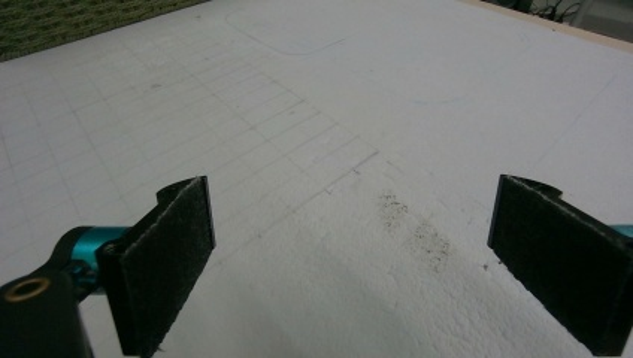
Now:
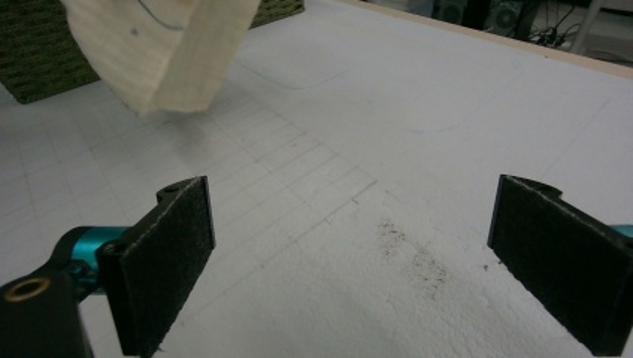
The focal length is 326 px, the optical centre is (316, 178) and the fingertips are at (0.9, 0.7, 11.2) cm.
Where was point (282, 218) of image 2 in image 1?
[280, 188]
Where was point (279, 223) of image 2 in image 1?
[277, 192]
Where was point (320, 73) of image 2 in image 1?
[319, 40]
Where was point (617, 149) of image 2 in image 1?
[622, 126]
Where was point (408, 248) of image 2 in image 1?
[410, 220]
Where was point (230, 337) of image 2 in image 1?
[227, 307]
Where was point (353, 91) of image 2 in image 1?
[353, 59]
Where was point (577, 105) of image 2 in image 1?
[583, 80]
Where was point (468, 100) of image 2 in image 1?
[472, 72]
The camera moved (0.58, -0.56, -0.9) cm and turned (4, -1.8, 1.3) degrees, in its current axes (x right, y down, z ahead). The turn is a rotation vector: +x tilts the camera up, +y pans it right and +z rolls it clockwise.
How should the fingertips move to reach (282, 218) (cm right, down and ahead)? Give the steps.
Same point in image 1: (280, 188)
Lens distortion: small
Corrected for the turn = (280, 188) rotated by (-4, 1.8, -1.3) degrees = (291, 212)
Shift in x = 291 − 282 = 9 px, too small to triangulate
Depth by eye ≈ 20.4 cm
Right of the camera = (x − centre x) × depth ÷ focal length = (282 − 316) × 20.4 ÷ 326 = -2.1 cm
Down from the camera = (y − centre y) × depth ÷ focal length = (218 − 178) × 20.4 ÷ 326 = 2.5 cm
From the fingertips = (right, down, depth) − fingertips = (-2.1, 2.5, 20.4) − (0.9, 0.7, 11.2) = (-3.0, 1.8, 9.2) cm
If I closed now, would that point be between the fingertips? no
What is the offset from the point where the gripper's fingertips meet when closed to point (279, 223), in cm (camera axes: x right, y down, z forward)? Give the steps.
Same point in image 1: (277, 192)
Lens distortion: small
Corrected for the turn = (277, 192) rotated by (-4, 1.8, -1.3) degrees = (288, 216)
Shift in x = 288 − 279 = 9 px, too small to triangulate
Depth by eye ≈ 20.2 cm
Right of the camera = (x − centre x) × depth ÷ focal length = (279 − 316) × 20.2 ÷ 326 = -2.3 cm
Down from the camera = (y − centre y) × depth ÷ focal length = (223 − 178) × 20.2 ÷ 326 = 2.8 cm
From the fingertips = (right, down, depth) − fingertips = (-2.3, 2.8, 20.2) − (0.9, 0.7, 11.2) = (-3.2, 2.1, 9.0) cm
If I closed now, would that point be between the fingertips? no
